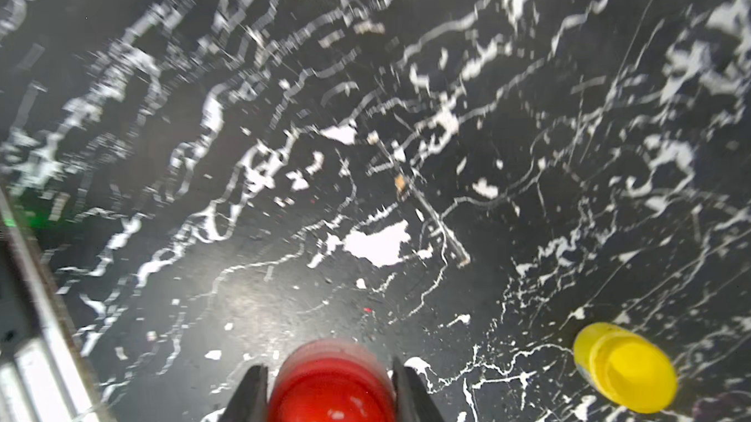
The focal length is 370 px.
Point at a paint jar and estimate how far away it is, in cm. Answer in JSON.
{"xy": [628, 369], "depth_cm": 17.7}
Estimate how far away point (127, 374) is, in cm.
26.5
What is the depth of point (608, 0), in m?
0.23
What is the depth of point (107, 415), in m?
0.26
